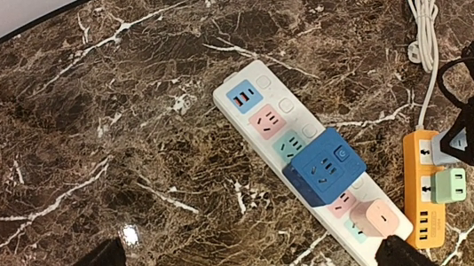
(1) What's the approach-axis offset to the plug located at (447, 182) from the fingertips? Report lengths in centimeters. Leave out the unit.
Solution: 17.3
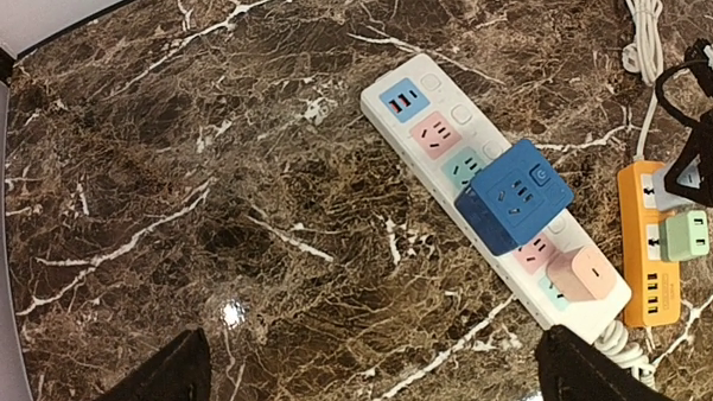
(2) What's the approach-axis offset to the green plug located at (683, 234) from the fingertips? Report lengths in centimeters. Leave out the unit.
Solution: 15.2
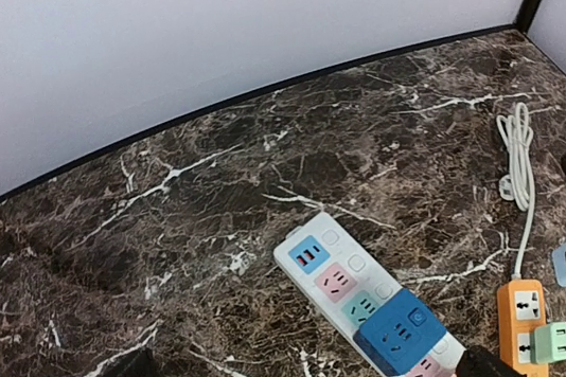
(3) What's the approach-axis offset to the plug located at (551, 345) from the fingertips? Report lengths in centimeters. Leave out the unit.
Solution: 12.6
